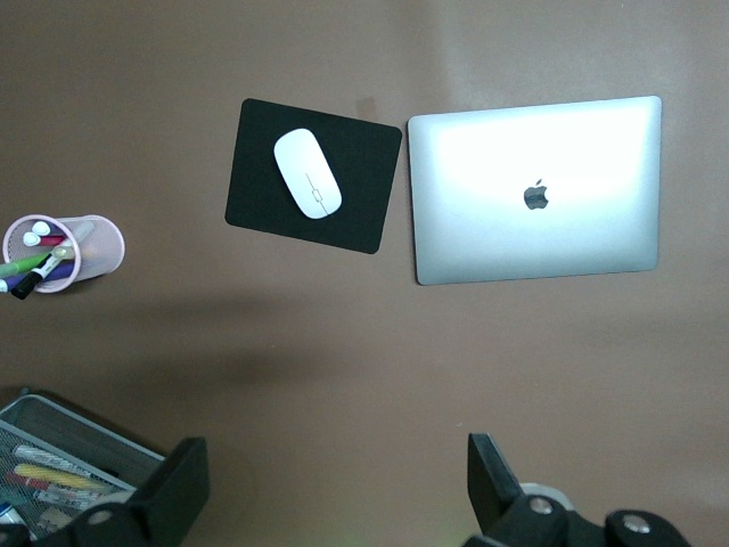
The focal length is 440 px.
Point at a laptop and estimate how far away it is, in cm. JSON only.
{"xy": [527, 193], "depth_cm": 54.6}
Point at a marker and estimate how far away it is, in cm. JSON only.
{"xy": [64, 270], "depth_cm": 51.7}
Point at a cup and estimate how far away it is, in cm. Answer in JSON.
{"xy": [97, 247], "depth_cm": 54.6}
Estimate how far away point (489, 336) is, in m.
0.585
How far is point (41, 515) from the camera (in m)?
0.583
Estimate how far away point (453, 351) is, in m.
0.591
